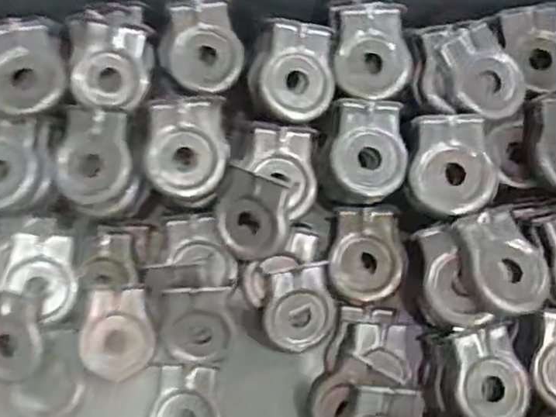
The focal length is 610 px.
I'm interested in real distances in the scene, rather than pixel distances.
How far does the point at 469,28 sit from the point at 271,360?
490 millimetres

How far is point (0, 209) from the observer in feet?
2.400

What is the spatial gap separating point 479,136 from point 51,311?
56.2cm

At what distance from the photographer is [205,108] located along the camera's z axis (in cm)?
74.6

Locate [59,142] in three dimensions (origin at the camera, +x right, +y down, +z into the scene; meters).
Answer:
(-0.281, -0.085, 0.775)

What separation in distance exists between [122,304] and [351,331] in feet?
0.964

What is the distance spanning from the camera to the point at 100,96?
0.764 metres

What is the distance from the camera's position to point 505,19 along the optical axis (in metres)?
0.804

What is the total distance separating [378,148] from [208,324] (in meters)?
0.305

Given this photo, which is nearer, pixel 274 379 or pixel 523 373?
pixel 523 373

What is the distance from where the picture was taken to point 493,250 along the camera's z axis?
2.301 ft

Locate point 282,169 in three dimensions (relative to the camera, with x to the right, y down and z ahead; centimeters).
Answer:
(0.6, -4.8, 74.2)

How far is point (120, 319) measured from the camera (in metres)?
0.769

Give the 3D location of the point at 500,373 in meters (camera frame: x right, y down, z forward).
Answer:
(0.262, 0.195, 0.717)

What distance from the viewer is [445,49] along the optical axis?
0.751 metres

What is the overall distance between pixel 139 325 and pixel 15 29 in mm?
400

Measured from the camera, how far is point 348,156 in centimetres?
75.0

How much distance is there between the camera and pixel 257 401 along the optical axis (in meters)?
0.783

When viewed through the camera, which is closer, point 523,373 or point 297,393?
point 523,373

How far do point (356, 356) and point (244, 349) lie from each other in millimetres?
146
